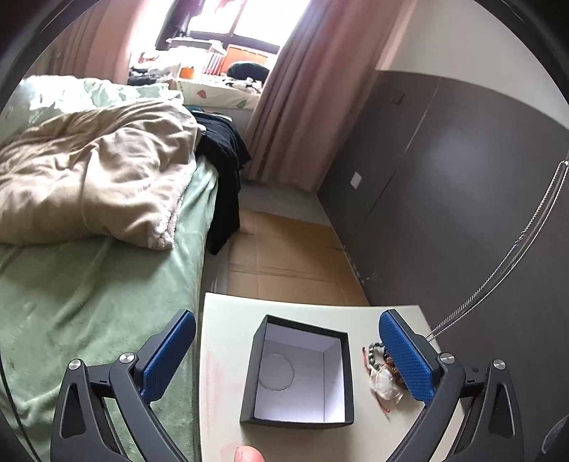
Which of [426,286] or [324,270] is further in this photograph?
[324,270]

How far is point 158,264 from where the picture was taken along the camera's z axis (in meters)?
0.284

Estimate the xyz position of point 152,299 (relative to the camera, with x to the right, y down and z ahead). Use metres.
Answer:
(-0.174, 0.067, 0.241)

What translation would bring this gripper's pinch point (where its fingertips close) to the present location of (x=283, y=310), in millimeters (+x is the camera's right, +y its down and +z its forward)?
(-4, 57, 179)

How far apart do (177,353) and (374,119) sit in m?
1.487

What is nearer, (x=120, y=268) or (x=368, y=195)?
(x=120, y=268)

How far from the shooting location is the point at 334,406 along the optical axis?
0.194 meters

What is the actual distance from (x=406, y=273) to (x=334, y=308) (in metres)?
0.666

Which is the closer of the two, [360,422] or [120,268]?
[360,422]

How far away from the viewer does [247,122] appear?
1.295 metres

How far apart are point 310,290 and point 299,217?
594mm

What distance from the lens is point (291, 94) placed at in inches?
44.85

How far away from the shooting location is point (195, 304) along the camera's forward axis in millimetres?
285

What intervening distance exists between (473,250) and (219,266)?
999mm

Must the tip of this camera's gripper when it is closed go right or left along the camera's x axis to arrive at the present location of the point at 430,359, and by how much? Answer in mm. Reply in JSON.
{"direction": "right", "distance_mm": 56}

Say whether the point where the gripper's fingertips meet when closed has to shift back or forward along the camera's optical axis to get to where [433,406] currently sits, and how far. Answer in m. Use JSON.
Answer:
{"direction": "back", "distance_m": 0.090}

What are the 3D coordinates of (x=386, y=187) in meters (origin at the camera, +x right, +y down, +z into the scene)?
(0.525, -0.314, 1.029)

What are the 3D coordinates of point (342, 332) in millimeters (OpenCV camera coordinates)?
(67, 102, 242)

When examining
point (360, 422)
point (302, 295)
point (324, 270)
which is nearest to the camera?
point (360, 422)

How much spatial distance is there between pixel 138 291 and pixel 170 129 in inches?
18.21

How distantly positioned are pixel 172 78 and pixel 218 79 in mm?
410

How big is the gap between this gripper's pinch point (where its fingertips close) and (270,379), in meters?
0.151

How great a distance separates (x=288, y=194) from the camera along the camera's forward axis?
1.624 metres

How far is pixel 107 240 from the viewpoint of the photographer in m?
0.251

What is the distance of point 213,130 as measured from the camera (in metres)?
0.780

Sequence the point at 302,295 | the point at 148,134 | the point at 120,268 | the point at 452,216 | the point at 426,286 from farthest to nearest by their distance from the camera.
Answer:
1. the point at 302,295
2. the point at 426,286
3. the point at 452,216
4. the point at 148,134
5. the point at 120,268

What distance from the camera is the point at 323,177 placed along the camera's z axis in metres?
1.674
